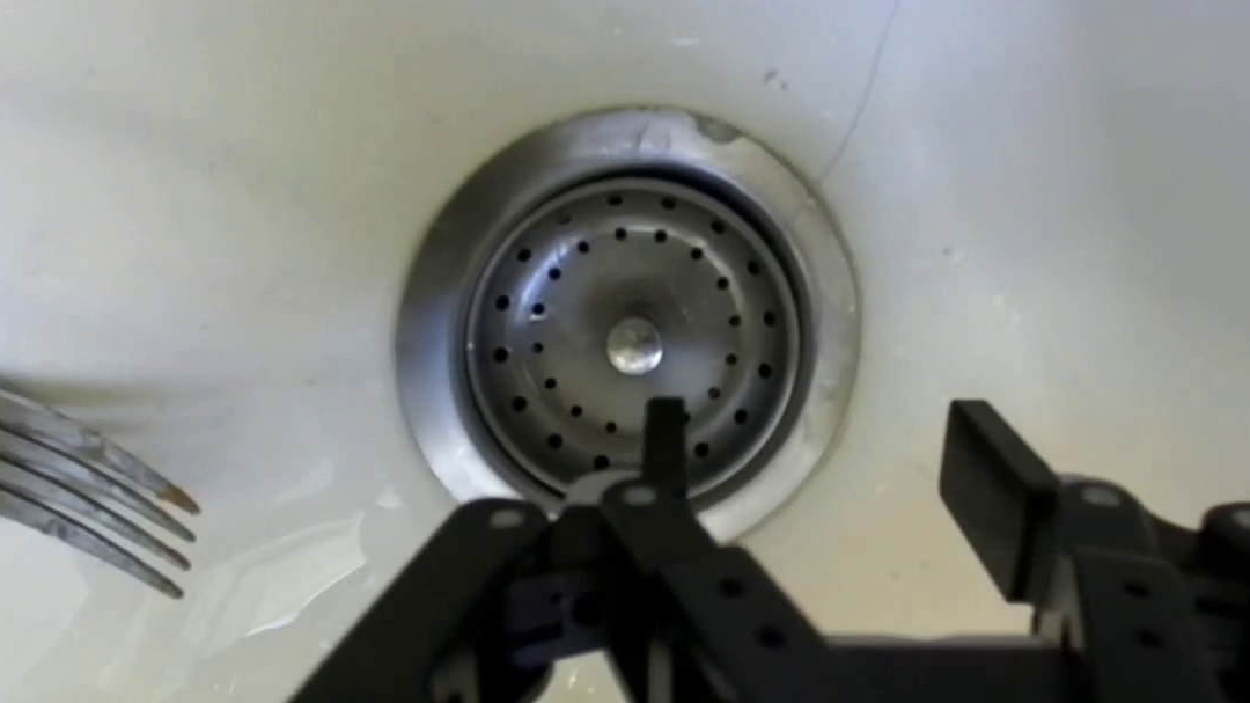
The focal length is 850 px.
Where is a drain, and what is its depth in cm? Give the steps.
Position in the image: (630, 271)
Edges: (408, 282), (857, 347)
Apparent span = √((857 − 408)² + (347 − 282)²) = 454 px
Physical span ≈ 10.8 cm
Distance = focal length × physical span / apparent span = 850 × 10.8 / 454 = 20.2 cm
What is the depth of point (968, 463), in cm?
15.3
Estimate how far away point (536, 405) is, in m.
0.202
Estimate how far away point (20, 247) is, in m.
0.163
